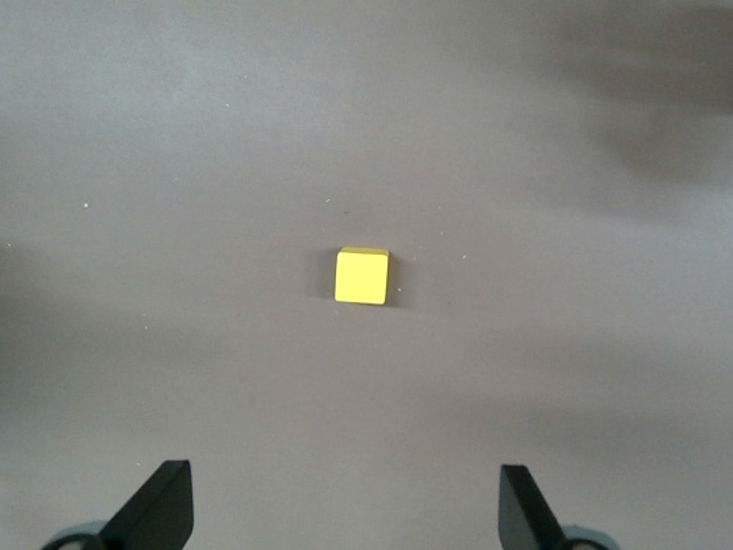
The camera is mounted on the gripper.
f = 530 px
Query: fingertips—the yellow block distance in cm? Number only.
Result: 35.9
